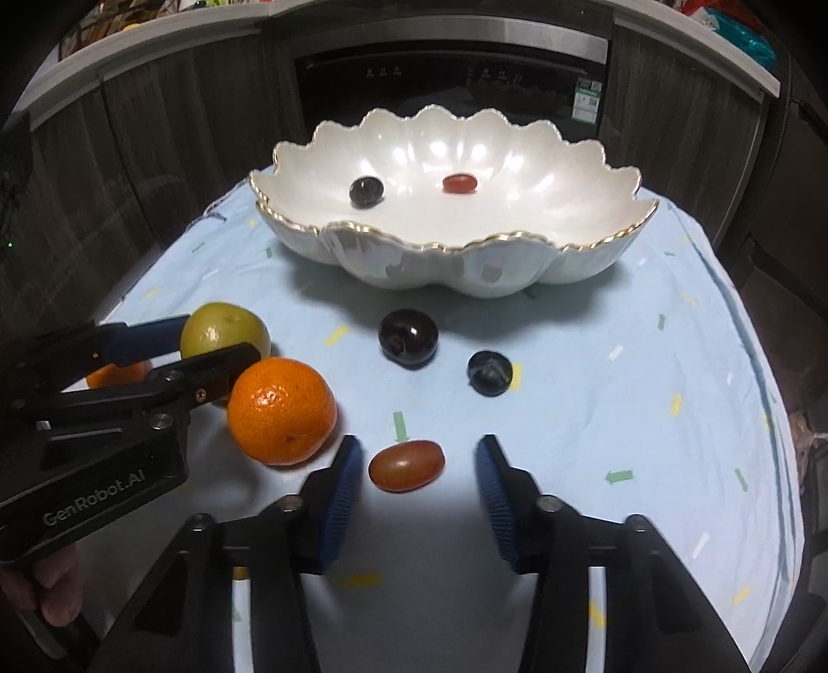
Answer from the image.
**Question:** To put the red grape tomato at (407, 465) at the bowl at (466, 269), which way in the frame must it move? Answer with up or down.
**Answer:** up

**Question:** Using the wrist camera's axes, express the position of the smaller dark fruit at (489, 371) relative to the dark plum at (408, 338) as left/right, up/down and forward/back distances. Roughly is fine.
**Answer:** right: 36 mm, down: 15 mm, back: 4 mm

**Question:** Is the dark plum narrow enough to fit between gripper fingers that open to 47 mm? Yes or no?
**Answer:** yes

